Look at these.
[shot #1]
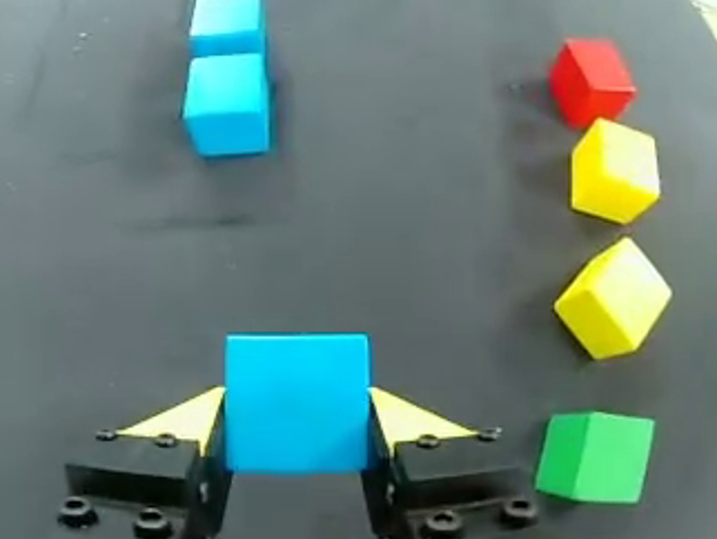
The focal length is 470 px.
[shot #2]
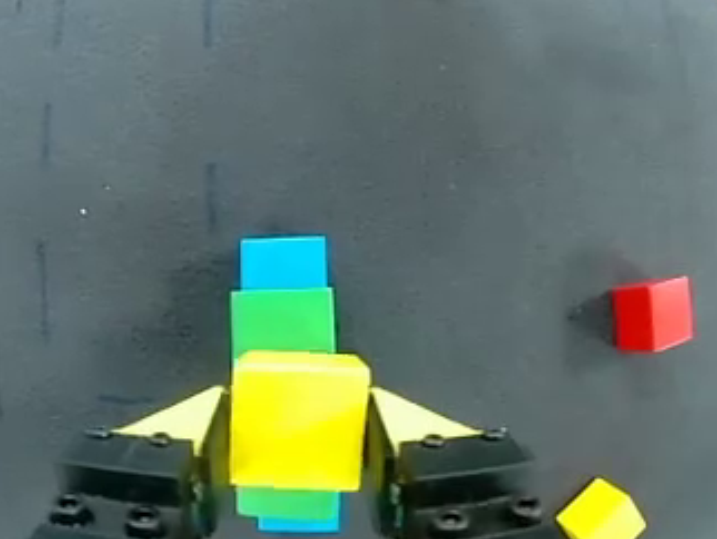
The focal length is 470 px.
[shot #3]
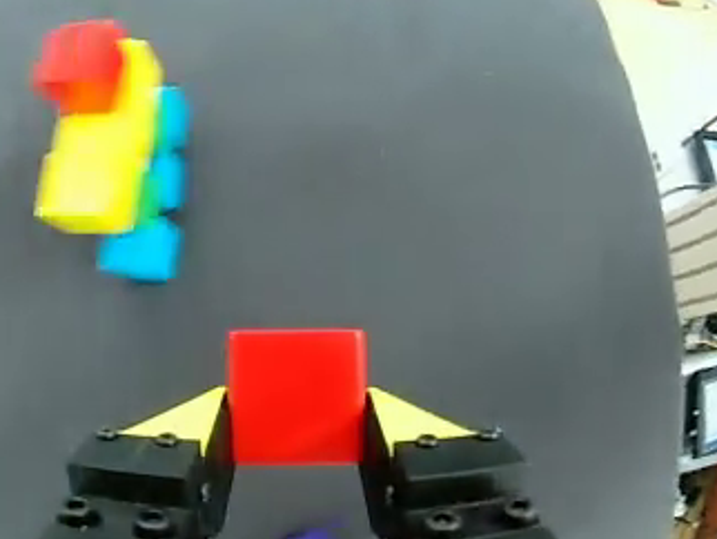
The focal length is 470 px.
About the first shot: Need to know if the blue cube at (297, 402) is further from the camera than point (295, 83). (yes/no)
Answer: No.
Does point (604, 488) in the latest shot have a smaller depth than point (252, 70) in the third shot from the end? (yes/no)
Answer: No.
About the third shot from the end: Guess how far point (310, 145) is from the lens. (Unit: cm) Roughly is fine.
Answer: 19
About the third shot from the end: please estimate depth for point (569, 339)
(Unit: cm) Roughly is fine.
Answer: 18
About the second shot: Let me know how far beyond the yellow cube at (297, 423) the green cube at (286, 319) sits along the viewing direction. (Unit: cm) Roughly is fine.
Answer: 3
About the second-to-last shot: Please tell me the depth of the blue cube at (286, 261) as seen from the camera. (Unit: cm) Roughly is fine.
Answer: 16
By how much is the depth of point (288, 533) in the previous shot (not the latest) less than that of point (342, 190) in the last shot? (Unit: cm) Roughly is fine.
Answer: 9
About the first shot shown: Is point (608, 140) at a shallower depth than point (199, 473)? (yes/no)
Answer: No.
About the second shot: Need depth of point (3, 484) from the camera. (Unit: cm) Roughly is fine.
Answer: 17
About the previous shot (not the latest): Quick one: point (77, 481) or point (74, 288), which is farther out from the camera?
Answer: point (74, 288)
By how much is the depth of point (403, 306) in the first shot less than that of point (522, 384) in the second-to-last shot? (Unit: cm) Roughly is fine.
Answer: 3
